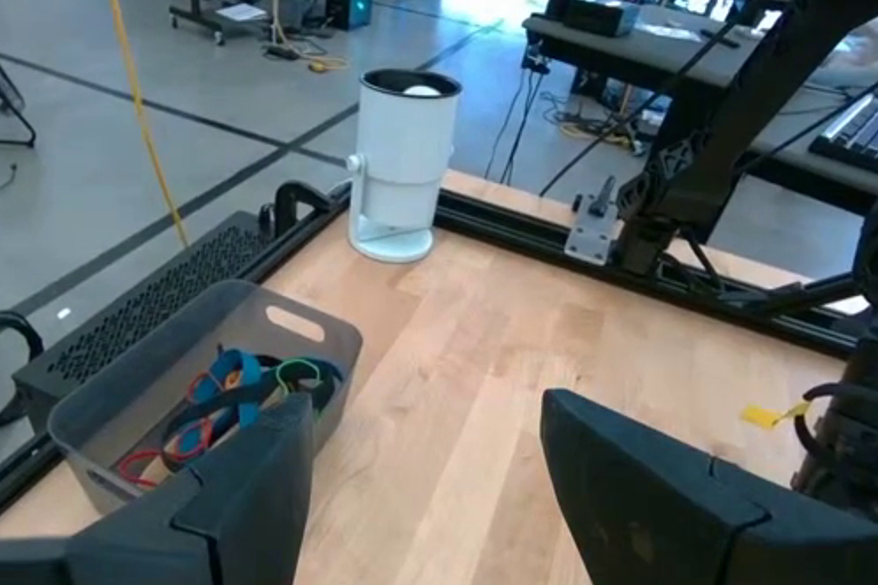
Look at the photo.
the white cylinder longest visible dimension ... 167 millimetres
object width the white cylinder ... 99 millimetres
